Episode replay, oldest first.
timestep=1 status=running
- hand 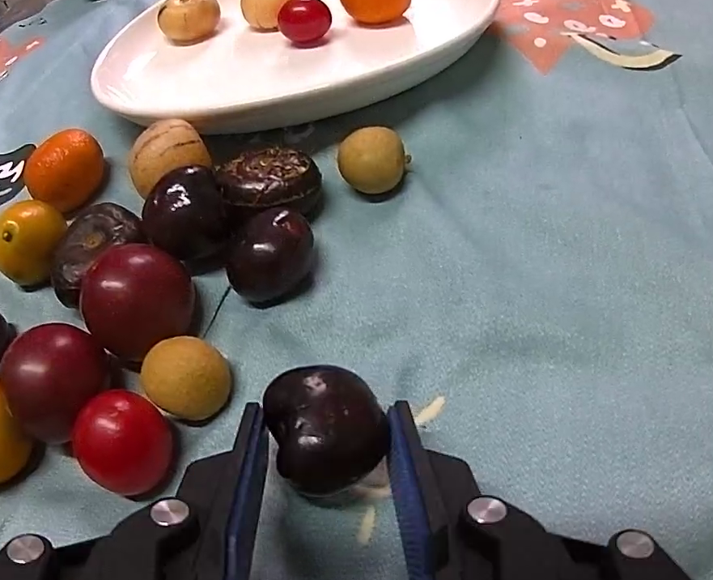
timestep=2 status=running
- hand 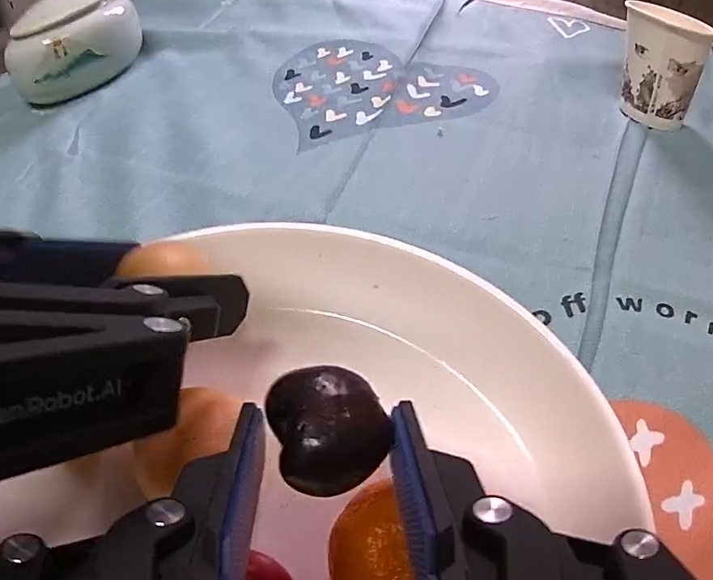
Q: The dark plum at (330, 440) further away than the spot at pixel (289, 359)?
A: no
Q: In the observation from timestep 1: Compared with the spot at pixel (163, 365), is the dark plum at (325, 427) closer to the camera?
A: yes
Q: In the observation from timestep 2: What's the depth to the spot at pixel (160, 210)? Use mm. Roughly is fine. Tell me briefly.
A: Around 262 millimeters.
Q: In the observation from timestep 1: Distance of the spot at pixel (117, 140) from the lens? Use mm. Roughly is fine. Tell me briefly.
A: The depth is 259 millimeters.
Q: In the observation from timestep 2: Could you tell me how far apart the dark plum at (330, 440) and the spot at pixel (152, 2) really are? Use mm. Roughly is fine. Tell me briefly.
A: Roughly 625 millimeters.
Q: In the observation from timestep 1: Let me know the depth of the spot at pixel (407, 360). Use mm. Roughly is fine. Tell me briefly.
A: It's 151 millimeters away.
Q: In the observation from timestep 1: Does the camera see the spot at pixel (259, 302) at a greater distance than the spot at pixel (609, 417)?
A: yes
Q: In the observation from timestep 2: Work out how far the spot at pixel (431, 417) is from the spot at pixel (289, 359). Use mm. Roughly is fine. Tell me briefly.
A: approx 57 millimeters
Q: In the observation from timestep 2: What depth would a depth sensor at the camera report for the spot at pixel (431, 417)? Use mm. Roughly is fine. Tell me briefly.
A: Close to 170 millimeters.
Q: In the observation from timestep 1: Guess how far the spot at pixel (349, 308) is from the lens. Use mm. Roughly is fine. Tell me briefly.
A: It's about 165 millimeters away.
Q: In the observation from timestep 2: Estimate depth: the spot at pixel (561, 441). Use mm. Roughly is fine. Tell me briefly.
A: I'd estimate 146 millimeters.
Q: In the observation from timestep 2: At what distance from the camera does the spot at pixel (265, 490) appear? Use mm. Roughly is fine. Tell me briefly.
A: The camera is 158 millimeters from the spot at pixel (265, 490).
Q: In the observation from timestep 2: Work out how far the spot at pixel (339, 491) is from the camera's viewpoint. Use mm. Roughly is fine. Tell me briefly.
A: Depth: 109 millimeters.
